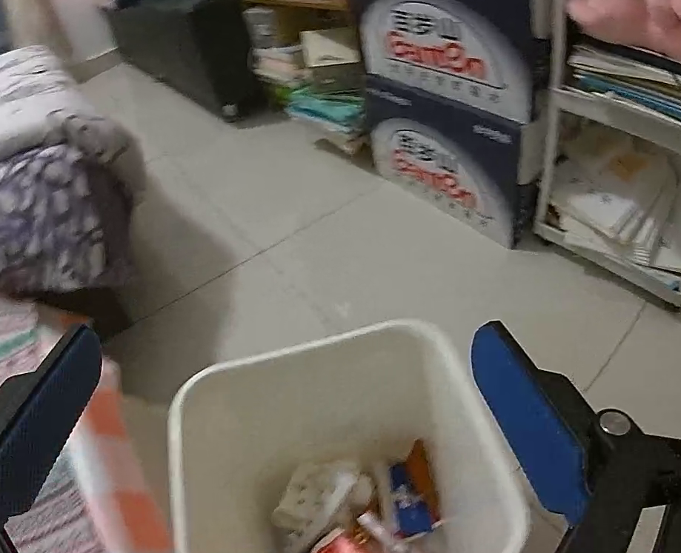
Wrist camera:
Q: need distance the white trash bin located at (482, 460) to the floor located at (290, 238)
No need to be exact.
A: Roughly 659 millimeters.
Q: need distance the spot at pixel (397, 84) to the stacked boxes located at (436, 89)
No need to be exact.
A: Roughly 95 millimeters.
Q: need distance the spot at pixel (92, 15) to the spot at pixel (358, 443)
No need to be exact.
A: Roughly 2532 millimeters.
Q: need distance the spot at pixel (298, 463) to the spot at pixel (560, 483)
No need to be exact.
A: Roughly 447 millimeters.
Q: need distance the spot at pixel (139, 356) to the spot at pixel (648, 423)
No need to be exact.
A: Roughly 799 millimeters.
Q: Depth to the white trash bin located at (482, 460), please. No need to be exact.
A: Estimated at 305 millimeters.
Q: Is the floor located at (290, 238) nearer than 400 millimeters to the camera or not? Return a boolean.
A: false
Q: What is the depth value of the spot at pixel (560, 483)? No need to be exact.
A: Looks like 73 millimeters.
